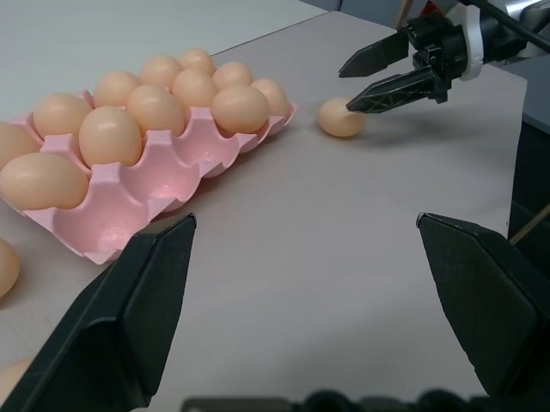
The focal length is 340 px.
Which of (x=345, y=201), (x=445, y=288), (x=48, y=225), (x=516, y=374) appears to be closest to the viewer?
(x=516, y=374)

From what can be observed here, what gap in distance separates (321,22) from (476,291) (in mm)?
638

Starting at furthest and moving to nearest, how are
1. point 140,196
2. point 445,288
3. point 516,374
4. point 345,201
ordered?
1. point 345,201
2. point 140,196
3. point 445,288
4. point 516,374

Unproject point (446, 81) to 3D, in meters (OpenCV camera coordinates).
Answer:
(0.148, -0.111, 0.291)

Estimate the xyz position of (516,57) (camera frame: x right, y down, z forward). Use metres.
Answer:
(0.208, -0.130, 0.287)

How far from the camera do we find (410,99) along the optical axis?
30.0 centimetres

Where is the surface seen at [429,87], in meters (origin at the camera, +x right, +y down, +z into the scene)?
(0.133, -0.105, 0.290)

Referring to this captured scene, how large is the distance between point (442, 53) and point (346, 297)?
0.224 meters

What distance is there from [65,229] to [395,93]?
27.1 cm

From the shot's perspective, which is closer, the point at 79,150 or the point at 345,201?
the point at 79,150

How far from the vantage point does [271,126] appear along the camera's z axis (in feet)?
0.935

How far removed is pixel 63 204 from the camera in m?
0.193

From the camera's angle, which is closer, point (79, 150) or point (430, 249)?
point (430, 249)

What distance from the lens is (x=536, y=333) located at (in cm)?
6.0

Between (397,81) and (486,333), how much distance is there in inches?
10.50

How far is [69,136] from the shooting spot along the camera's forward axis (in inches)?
8.71

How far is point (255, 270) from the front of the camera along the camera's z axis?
213 mm

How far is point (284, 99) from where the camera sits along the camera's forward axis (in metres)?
0.306

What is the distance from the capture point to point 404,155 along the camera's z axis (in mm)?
333

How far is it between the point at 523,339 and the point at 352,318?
0.472 ft

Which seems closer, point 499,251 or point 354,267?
point 499,251

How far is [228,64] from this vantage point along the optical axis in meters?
0.320

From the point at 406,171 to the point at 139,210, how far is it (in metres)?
0.236
